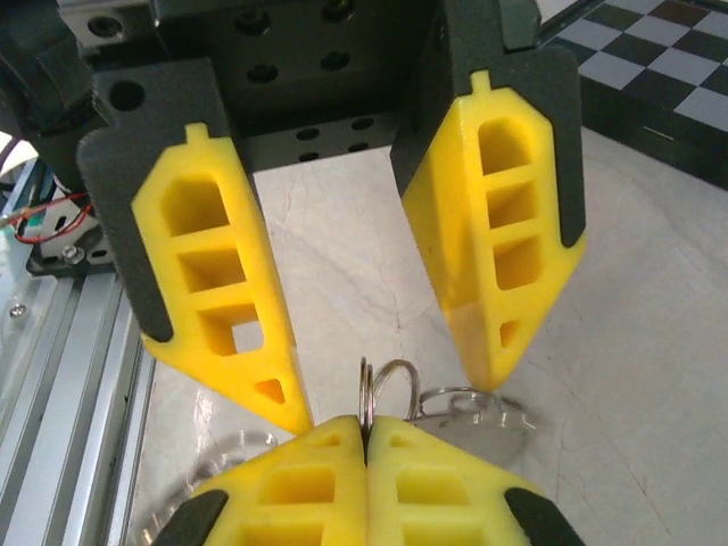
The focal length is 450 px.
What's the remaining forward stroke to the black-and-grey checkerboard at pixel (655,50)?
342 mm more.

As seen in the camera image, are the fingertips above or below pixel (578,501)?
In the camera image, the fingertips are above pixel (578,501).

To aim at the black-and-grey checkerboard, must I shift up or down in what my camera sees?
Looks like up.

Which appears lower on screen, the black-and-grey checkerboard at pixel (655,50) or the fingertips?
In the camera image, the fingertips appear lower than the black-and-grey checkerboard at pixel (655,50).

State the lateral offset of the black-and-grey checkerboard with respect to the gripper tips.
Maybe 242 mm right.

